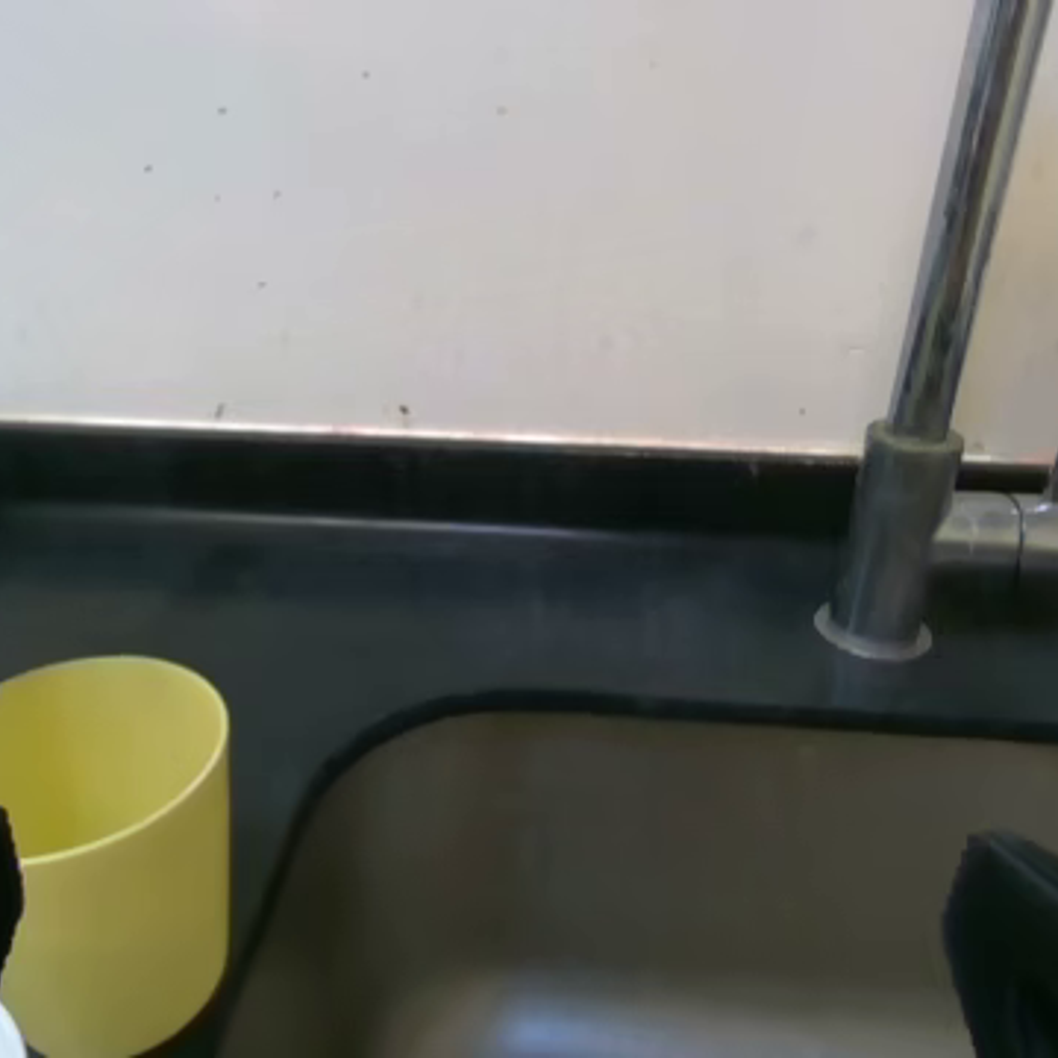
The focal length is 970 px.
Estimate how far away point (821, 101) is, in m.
0.422
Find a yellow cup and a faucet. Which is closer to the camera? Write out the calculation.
Yellow cup: at (95, 750), depth ≈ 26.5 cm
Faucet: at (924, 524), depth ≈ 38.7 cm
Compare the depths: 26.5 < 38.7
Closer to the camera: yellow cup
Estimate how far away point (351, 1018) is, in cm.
35.7
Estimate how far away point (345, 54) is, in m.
0.430
